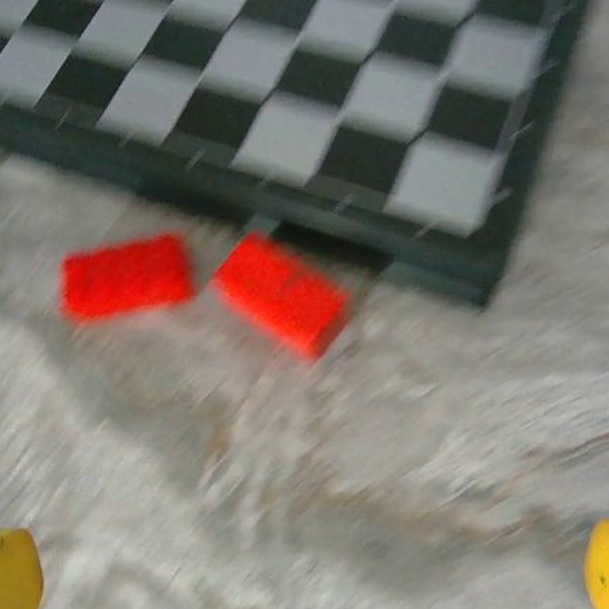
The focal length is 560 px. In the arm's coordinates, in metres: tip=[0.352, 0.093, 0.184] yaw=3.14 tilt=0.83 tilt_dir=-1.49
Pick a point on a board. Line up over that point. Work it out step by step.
Board: at (380, 127)
Where the gripper would land: (348, 562)
Gap right in the image ≈ 0.027 m
Gap up in the image ≈ 0.197 m
Image right, in the arm's axes = (cos(yaw), sin(yaw)) = (cos(3.14), sin(3.14)) = (-1.000, 0.002)
Image up, in the arm's axes = (-sin(yaw), cos(yaw)) = (-0.002, -1.000)
Move = gap right * image right + gap up * image up = 0.027 * (-1.000, 0.002) + 0.197 * (-0.002, -1.000) = (-0.027, -0.197) m
New position = tip + move = (0.352, 0.093) + (-0.027, -0.197) = (0.325, -0.104) m
Length of the move = sqrt((-0.027)^2 + (-0.197)^2) = 0.199 m
Lined up already (within 0.02 m)? 0.199 >= 0.02, so no
